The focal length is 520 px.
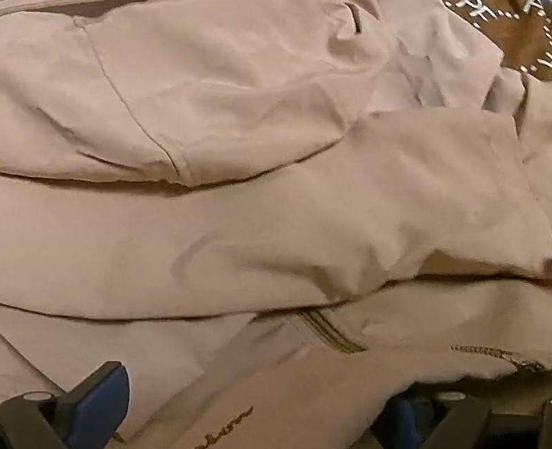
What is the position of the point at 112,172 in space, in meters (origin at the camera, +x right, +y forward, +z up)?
(-0.091, 0.278, 0.029)

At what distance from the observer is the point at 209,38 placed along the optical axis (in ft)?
1.02

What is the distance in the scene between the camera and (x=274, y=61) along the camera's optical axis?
12.88 inches

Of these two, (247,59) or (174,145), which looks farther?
(247,59)

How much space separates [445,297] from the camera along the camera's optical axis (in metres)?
0.26

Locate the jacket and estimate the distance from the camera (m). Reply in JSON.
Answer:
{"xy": [210, 182], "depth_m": 0.298}

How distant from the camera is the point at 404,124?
33.9cm

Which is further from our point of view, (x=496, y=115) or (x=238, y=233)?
(x=496, y=115)

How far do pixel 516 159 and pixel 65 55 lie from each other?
11.73 inches

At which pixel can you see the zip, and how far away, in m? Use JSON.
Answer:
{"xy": [334, 331], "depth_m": 0.250}

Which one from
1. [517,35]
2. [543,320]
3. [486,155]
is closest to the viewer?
[543,320]

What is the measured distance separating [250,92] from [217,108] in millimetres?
24

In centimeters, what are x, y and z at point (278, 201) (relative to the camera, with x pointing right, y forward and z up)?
(0.1, 28.9, 1.3)

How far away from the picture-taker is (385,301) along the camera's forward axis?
25.9cm

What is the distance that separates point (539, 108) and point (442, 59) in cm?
8.0

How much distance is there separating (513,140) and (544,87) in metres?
0.06

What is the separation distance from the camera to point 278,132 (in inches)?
12.31

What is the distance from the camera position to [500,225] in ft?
0.95

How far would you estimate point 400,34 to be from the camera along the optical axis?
382mm
